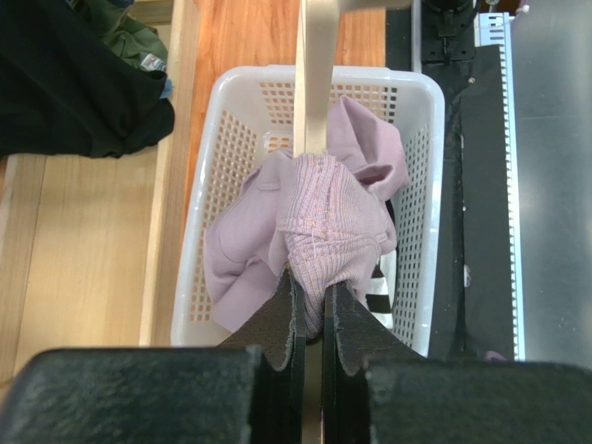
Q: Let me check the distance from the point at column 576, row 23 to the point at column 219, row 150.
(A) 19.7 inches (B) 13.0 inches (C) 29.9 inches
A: (A) 19.7 inches
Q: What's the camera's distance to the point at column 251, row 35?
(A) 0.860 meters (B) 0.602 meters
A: (B) 0.602 meters
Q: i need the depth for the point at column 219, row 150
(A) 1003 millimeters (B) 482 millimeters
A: (B) 482 millimeters
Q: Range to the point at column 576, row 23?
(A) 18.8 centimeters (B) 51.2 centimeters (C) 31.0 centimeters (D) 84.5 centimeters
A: (B) 51.2 centimeters
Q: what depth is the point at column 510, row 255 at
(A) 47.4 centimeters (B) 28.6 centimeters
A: (A) 47.4 centimeters
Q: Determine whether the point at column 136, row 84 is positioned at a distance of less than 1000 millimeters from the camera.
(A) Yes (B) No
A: (A) Yes
